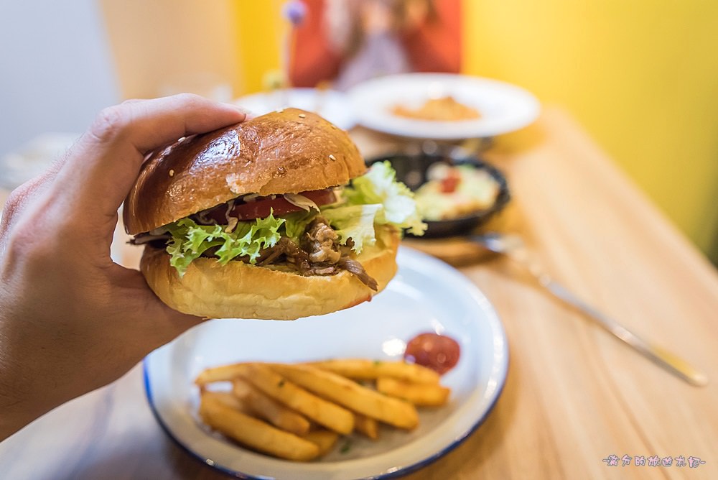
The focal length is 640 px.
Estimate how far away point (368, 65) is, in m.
0.99
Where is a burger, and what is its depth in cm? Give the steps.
Pixel: (267, 220)
Edges: (125, 223), (420, 218)
Size in the image = sqrt((420 - 125)^2 + (223 - 218)^2) = 295 px
Physical size: about 14.1 cm
Depth = focal length * physical size / size in the image = 640 * 14.1 / 295 = 30.6 cm
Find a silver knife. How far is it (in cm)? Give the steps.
Pixel: (588, 310)
Edges: (476, 235), (702, 386)
Size in the image = sqrt((702 - 476)^2 + (386 - 235)^2) = 272 px
Physical size: about 17.5 cm
Depth = focal length * physical size / size in the image = 640 * 17.5 / 272 = 41.2 cm
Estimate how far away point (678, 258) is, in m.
0.47
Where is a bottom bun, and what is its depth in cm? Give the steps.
Pixel: (265, 284)
Edges: (153, 289), (394, 274)
Size in the image = sqrt((394 - 153)^2 + (289 - 274)^2) = 241 px
Physical size: about 11.2 cm
Depth = focal length * physical size / size in the image = 640 * 11.2 / 241 = 29.7 cm
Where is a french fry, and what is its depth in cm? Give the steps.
Pixel: (351, 395)
Edges: (272, 363), (417, 421)
Size in the image = sqrt((417 - 272)^2 + (421 - 363)^2) = 156 px
Physical size: about 8.0 cm
Depth = focal length * physical size / size in the image = 640 * 8.0 / 156 = 32.8 cm
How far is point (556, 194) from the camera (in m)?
0.58
